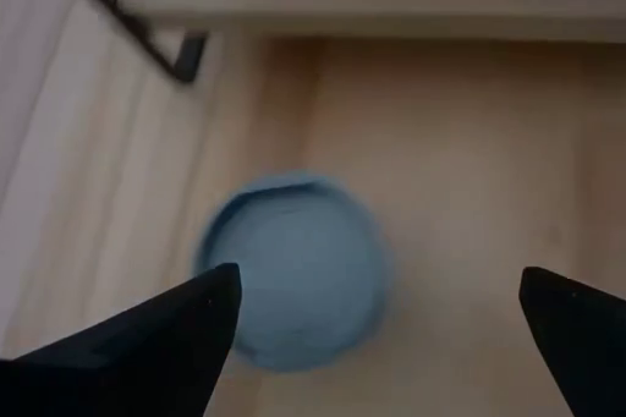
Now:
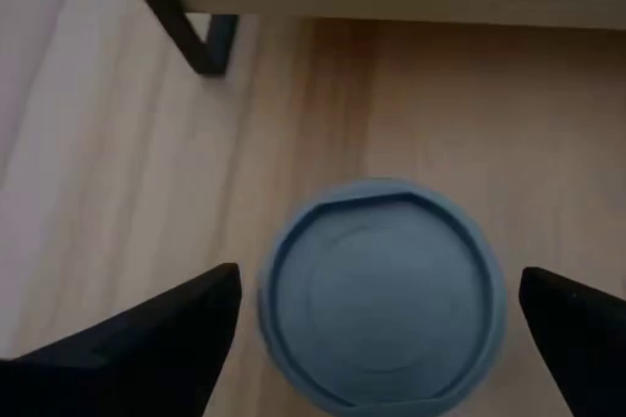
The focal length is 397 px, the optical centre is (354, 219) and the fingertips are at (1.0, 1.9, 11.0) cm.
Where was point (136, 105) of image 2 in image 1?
[120, 115]
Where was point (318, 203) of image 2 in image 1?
[240, 193]
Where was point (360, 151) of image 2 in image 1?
[302, 149]
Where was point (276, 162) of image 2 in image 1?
[231, 161]
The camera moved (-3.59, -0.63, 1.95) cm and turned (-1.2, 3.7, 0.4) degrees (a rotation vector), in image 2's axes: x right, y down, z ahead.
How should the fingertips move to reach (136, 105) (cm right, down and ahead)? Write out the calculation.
Same point in image 1: (120, 115)
Lens distortion: small
With the camera's turn undone = (120, 115) rotated by (1.2, -3.7, -0.4) degrees = (82, 103)
Shift in x = 82 − 136 = -54 px
Pixels from centre = 82 − 354 = -272 px
Depth = (focal length × move right − pixels from centre × move ahead) ÷ shift = (397 × (-3.59) − (-272) × 1.95) ÷ (-54) = (-1425.23 − (-530.4)) ÷ (-54) = -894.83 ÷ (-54) = 16.6 cm
Right of the camera = (x − centre x) × depth ÷ focal length = (136 − 354) × 16.6 ÷ 397 = -9.1 cm
Down from the camera = (y − centre y) × depth ÷ focal length = (105 − 219) × 16.6 ÷ 397 = -4.8 cm
Offset = (right, down, depth) − fingertips = (-9.1, -4.8, 16.6) − (1.0, 1.9, 11.0) = (-10.1, -6.7, 5.6) cm
If I closed now, would that point be between the fingertips? no
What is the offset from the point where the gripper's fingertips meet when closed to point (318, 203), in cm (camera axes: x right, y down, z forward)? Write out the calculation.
Same point in image 1: (240, 193)
Lens distortion: small
With the camera's turn undone = (240, 193) rotated by (1.2, -3.7, -0.4) degrees = (211, 185)
Shift in x = 211 − 318 = -107 px
Pixels from centre = 211 − 354 = -143 px
Depth = (focal length × move right − pixels from centre × move ahead) ÷ shift = (397 × (-3.59) − (-143) × 1.95) ÷ (-107) = (-1425.23 − (-278.85)) ÷ (-107) = -1146.38 ÷ (-107) = 10.7 cm
Right of the camera = (x − centre x) × depth ÷ focal length = (318 − 354) × 10.7 ÷ 397 = -1.0 cm
Down from the camera = (y − centre y) × depth ÷ focal length = (203 − 219) × 10.7 ÷ 397 = -0.4 cm
Offset = (right, down, depth) − fingertips = (-1.0, -0.4, 10.7) − (1.0, 1.9, 11.0) = (-2.0, -2.3, -0.3) cm
If I closed now, would that point be between the fingertips? no
